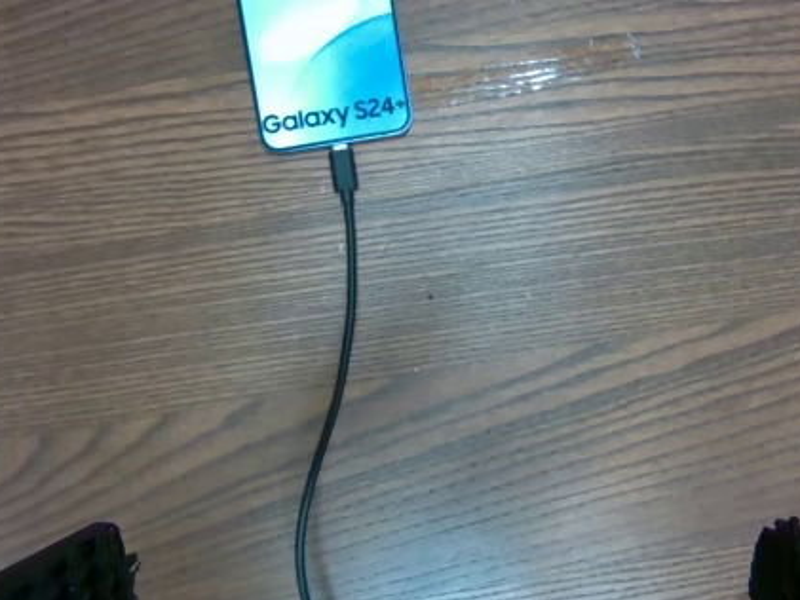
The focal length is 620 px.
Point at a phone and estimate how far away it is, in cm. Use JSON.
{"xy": [325, 59], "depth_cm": 29.7}
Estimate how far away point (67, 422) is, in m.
0.317
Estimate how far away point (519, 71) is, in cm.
30.8
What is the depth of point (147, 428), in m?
0.318
